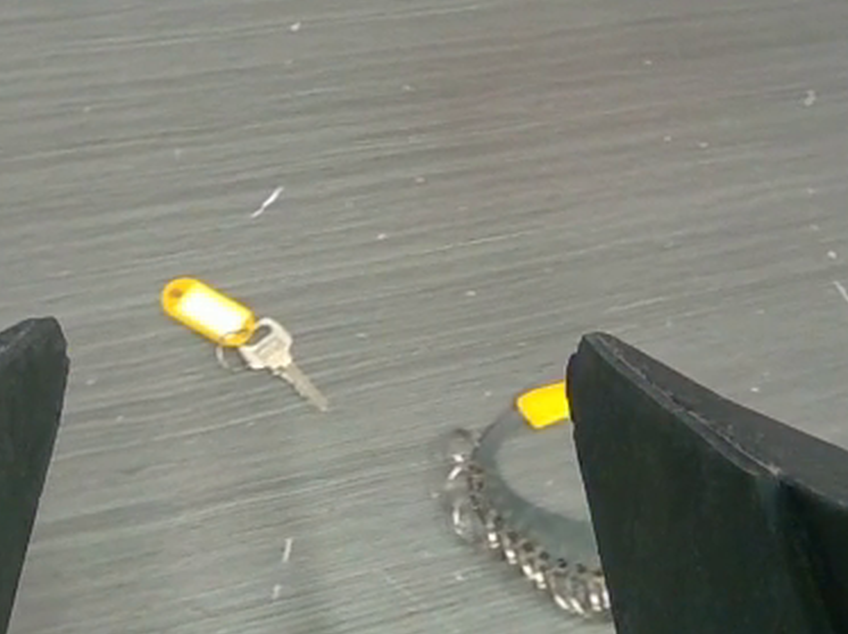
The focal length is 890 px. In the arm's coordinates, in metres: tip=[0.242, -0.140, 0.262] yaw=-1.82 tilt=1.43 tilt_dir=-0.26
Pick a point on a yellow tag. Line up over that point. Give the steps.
Yellow tag: pixel (187, 298)
Where the gripper would land: (252, 609)
Error right in the picture ≈ -0.039 m
Error up in the picture ≈ 0.136 m
Picture right, in the arm's axes = (cos(yaw), sin(yaw)) = (cos(-1.82), sin(-1.82)) = (-0.247, -0.969)
Picture up, in the arm's axes = (-sin(yaw), cos(yaw)) = (0.969, -0.247)
Move = error right × picture right + error up × picture up = -0.039 × (-0.247, -0.969) + 0.136 × (0.969, -0.247) = (0.141, 0.004) m
Goal = tip + move = (0.242, -0.140) + (0.141, 0.004) = (0.383, -0.136) m
Length of the move = √(0.141² + 0.004²) = 0.141 m
Lined up to begin with (within 0.02 m)? 0.141 ≥ 0.02, so no
